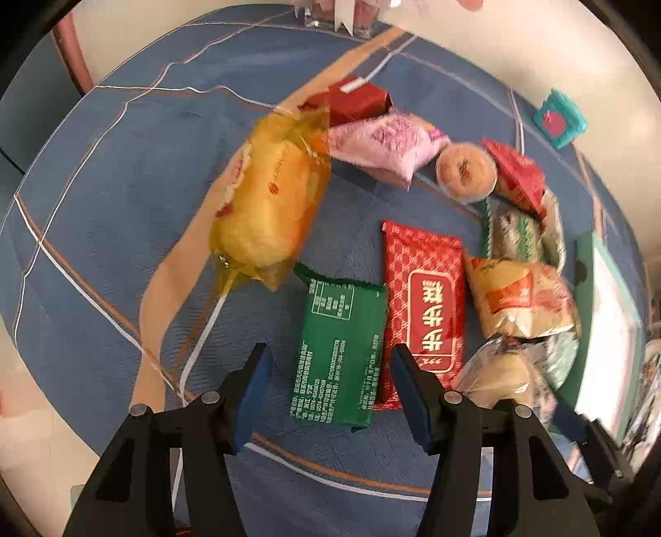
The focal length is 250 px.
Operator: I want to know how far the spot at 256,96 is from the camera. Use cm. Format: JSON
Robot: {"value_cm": 21.9}
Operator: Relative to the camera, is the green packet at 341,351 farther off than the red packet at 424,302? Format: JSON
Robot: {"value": false}
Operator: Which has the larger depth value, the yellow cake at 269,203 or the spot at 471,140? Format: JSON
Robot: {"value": "spot at 471,140"}
